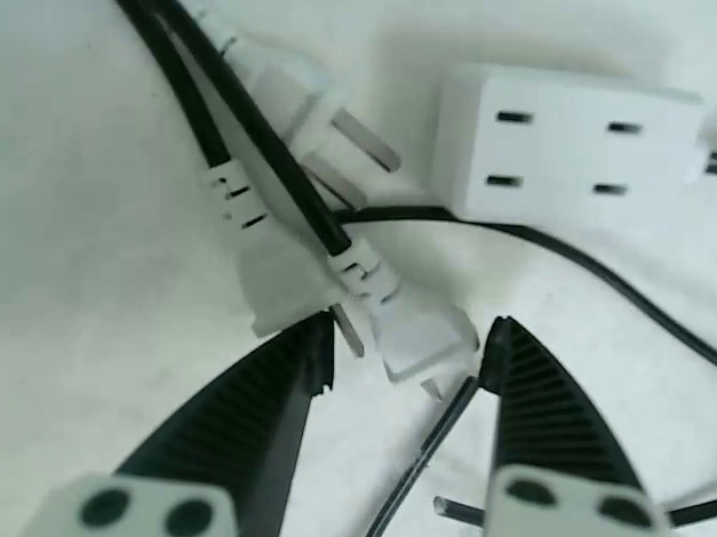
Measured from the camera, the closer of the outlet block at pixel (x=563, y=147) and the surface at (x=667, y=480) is the outlet block at pixel (x=563, y=147).
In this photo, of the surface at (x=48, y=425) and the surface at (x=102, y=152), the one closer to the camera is the surface at (x=102, y=152).
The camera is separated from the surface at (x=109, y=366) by 13.0 cm.
